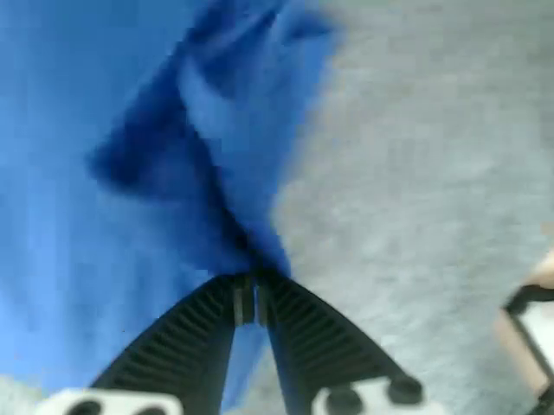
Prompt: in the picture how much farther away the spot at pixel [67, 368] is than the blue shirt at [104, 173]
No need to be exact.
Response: around 32 millimetres

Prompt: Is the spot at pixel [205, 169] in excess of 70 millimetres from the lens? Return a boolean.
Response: true

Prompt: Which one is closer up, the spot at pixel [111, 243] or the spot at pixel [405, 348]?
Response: the spot at pixel [111, 243]

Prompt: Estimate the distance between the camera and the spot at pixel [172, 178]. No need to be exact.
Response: around 143 millimetres

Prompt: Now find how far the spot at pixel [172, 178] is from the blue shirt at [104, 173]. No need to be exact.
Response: around 24 millimetres

